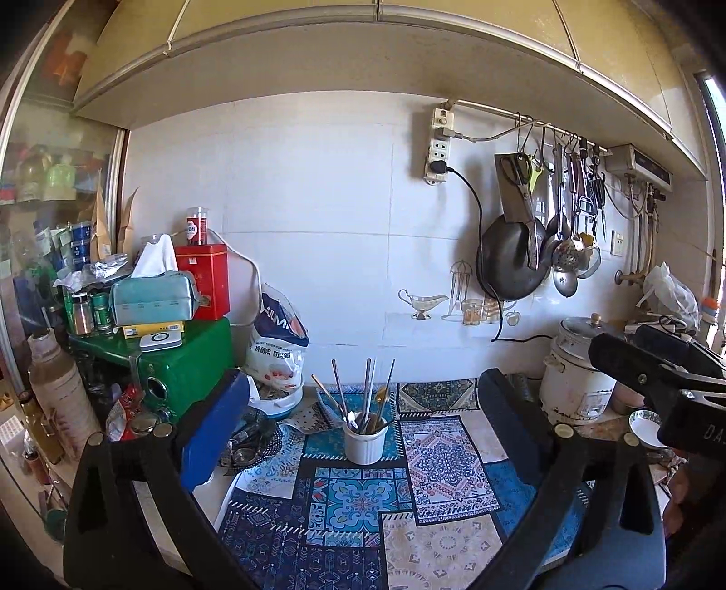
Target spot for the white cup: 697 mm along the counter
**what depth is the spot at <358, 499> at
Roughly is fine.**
423 millimetres.

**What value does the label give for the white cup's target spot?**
697 mm

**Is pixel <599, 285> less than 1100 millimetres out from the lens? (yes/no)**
Yes.

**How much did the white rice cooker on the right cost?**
I can't tell its price from the photo.

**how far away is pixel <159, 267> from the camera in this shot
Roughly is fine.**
503 millimetres.

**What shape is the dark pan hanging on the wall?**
The dark pan is round.

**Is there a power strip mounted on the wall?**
Yes, there is.

